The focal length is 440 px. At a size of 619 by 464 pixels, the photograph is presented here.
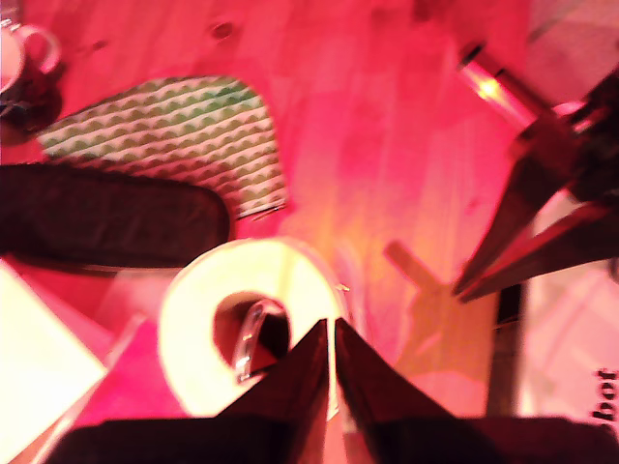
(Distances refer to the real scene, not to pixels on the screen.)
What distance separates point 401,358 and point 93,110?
1.263ft

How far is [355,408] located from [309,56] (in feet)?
1.551

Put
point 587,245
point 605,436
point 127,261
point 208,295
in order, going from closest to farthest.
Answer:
point 605,436 < point 587,245 < point 208,295 < point 127,261

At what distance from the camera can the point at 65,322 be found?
380 millimetres

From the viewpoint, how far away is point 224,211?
16.00 inches

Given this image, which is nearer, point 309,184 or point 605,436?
point 605,436

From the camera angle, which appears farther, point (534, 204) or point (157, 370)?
point (157, 370)

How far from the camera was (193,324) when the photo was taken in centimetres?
22.6

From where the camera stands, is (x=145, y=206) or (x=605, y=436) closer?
(x=605, y=436)

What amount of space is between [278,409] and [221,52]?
0.499 meters

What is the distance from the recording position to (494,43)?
49.4 cm

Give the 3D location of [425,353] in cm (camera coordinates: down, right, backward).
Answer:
(11.0, 10.4, -41.8)

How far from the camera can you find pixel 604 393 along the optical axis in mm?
398

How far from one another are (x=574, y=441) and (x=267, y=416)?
0.049 metres

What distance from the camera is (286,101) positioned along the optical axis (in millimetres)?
487

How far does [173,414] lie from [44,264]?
198 mm

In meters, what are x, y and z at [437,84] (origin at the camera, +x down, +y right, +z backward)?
(-0.169, 0.134, -0.484)

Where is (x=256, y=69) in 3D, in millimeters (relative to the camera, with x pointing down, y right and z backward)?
(-191, -67, -498)

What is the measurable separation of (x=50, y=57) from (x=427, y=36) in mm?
419

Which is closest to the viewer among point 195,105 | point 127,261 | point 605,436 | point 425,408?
point 605,436

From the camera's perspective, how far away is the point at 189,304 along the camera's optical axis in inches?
8.93

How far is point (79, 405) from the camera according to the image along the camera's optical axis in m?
0.413

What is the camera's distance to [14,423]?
0.357 meters
